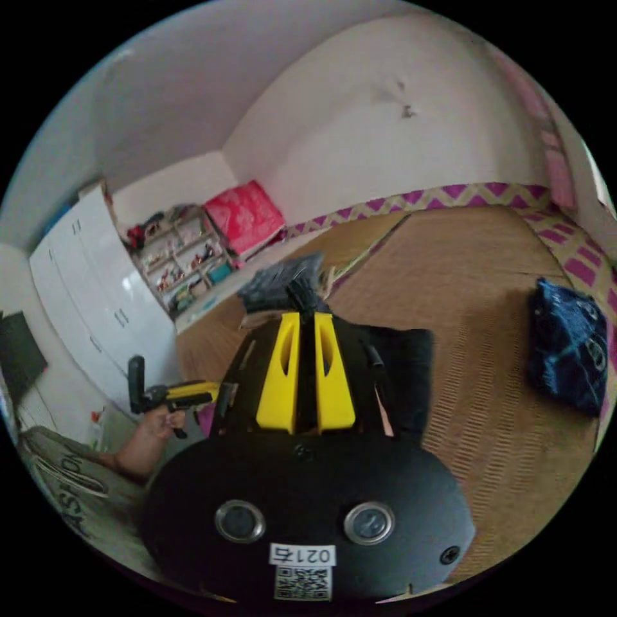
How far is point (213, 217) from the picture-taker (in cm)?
209.6

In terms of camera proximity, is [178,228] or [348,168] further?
[178,228]

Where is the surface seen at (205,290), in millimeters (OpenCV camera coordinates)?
(-1492, -334, 2354)

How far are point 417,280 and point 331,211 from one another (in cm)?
182.1

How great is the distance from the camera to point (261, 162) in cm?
201.3

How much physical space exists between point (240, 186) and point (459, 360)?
3.10 m

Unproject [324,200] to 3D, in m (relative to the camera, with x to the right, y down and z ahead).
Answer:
(0.181, -1.355, 1.941)

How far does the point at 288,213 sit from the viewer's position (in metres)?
2.42

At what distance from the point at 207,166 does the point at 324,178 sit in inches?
81.33

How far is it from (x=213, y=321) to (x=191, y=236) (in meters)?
1.99

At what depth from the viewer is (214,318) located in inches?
43.14

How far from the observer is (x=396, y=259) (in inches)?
28.54

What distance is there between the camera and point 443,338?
1.102 ft

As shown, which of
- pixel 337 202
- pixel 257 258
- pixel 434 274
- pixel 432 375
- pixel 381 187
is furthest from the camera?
pixel 257 258

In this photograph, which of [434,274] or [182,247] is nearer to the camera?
[434,274]

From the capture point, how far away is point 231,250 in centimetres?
234.6

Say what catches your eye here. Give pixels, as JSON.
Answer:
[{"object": "blue patterned cloth", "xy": [569, 353]}]

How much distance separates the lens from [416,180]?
1.19m
